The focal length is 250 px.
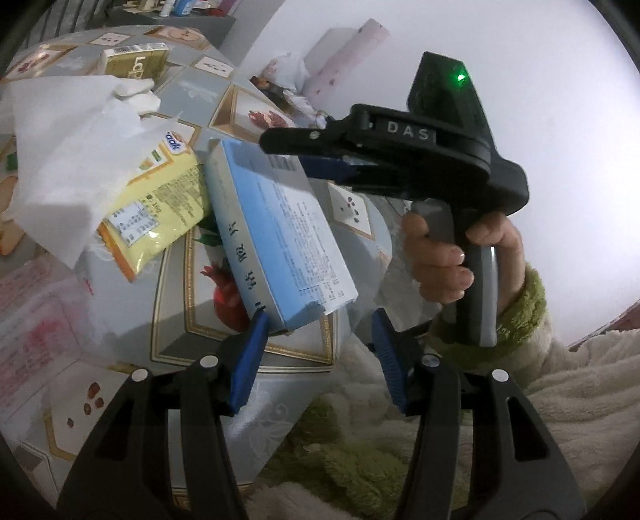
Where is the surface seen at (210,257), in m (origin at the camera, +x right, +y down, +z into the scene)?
(-0.074, 0.002, 0.151)

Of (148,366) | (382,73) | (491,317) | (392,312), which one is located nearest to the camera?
(148,366)

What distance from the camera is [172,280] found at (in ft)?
0.419

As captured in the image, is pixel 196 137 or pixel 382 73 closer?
pixel 196 137

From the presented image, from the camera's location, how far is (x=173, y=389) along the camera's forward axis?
6.4 cm

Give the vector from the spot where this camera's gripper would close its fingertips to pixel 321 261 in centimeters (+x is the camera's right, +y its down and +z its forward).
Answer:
(0.0, -3.0, 2.9)

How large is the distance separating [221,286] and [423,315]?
48.13 inches

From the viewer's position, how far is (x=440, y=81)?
121mm

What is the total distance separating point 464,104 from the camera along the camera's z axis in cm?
11.7

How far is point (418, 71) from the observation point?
151mm

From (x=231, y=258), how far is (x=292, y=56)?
62.80 inches

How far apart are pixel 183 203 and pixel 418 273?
0.556 ft

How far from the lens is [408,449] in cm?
12.1

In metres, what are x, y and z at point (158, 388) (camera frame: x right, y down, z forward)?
(-0.058, 0.047, 0.062)

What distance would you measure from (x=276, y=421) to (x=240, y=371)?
0.263ft

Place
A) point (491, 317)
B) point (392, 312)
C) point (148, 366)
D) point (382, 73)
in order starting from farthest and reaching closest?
point (382, 73)
point (392, 312)
point (491, 317)
point (148, 366)

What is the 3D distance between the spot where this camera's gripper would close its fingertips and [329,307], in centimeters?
1.7

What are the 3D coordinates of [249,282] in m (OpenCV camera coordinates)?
(-0.041, 0.016, 0.132)

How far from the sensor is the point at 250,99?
272 millimetres

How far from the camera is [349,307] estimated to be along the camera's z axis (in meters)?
0.209

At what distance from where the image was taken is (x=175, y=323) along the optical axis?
118 millimetres

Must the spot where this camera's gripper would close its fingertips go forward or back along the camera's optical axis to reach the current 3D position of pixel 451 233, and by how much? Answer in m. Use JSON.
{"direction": "forward", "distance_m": 0.022}

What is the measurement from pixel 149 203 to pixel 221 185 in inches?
1.97

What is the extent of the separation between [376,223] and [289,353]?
0.202 m

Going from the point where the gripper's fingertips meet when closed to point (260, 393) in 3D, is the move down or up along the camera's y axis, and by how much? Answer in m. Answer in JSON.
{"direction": "down", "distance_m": 0.049}

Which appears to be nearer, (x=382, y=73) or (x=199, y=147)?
(x=199, y=147)

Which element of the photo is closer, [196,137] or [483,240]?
[483,240]
